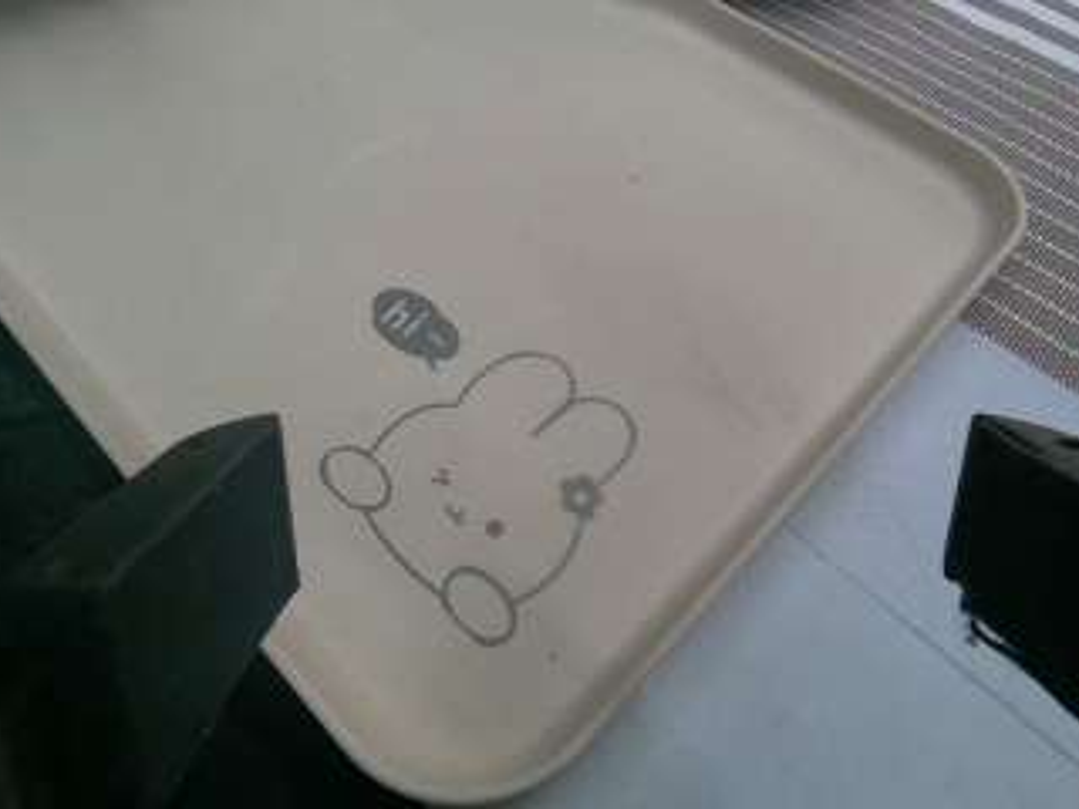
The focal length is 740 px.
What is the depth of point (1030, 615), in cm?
8.3
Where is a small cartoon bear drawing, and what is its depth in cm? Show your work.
Pixel: (477, 483)
Opposite edges: (400, 562), (576, 395)
Span in pixels = √((576 - 400)² + (562 - 395)²) = 243 px
Physical span ≈ 6.6 cm
Distance from the camera = focal length × physical span / span in pixels = 740 × 6.6 / 243 = 20.1 cm
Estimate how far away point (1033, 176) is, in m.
0.263
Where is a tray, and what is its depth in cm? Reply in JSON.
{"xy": [551, 241], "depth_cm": 23.7}
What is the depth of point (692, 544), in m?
0.187
